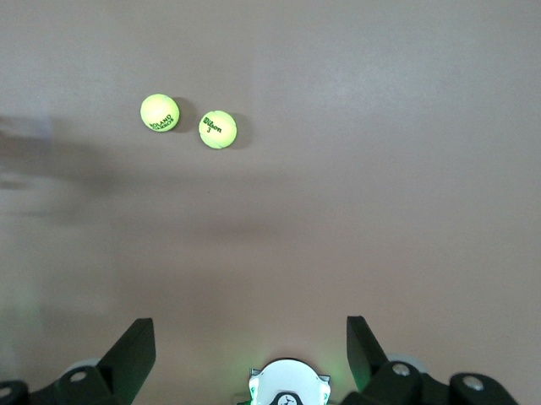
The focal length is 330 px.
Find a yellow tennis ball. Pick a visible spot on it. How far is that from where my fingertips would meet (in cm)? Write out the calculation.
Where the fingertips would meet: pixel (250, 322), depth ≈ 16.4 cm
Yellow tennis ball: pixel (161, 113), depth ≈ 58.3 cm
Ahead = object depth − fingertip depth = 58.3 − 16.4 = 41.9 cm
Right of the fingertips ≈ -18.9 cm
Down from the fingertips ≈ -22.2 cm
Total distance = √(ahead² + right² + down²) = √(41.9² + (-18.9)² + (-22.2)²) = 51.0 cm
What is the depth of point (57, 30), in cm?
62.1
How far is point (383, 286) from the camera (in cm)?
69.1
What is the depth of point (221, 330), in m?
0.75
